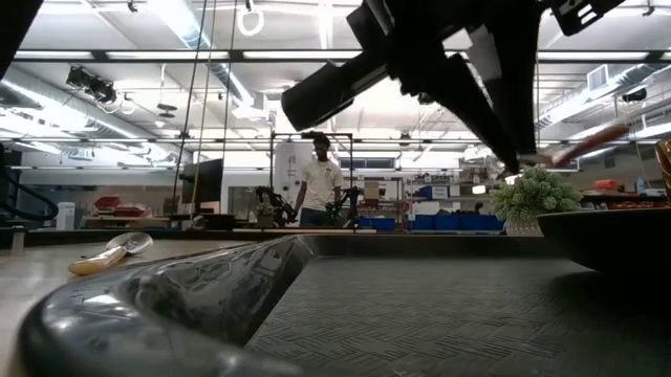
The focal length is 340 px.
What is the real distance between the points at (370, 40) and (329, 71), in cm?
8.1
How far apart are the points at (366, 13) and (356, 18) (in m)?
0.013
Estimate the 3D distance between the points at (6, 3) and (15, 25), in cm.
2.1
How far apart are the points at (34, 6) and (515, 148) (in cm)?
43.3
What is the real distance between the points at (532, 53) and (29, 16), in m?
0.431
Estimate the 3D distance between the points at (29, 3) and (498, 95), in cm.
41.6
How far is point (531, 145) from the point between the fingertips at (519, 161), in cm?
1.3
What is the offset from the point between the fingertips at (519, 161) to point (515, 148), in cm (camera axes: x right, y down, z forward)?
-0.8, -0.6, -1.0
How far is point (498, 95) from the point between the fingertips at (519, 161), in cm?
3.8
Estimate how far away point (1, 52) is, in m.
0.335
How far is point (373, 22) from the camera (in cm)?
21.5
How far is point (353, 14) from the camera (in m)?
0.233
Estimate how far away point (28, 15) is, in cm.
32.6
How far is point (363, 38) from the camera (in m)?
0.223
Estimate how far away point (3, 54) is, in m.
0.338
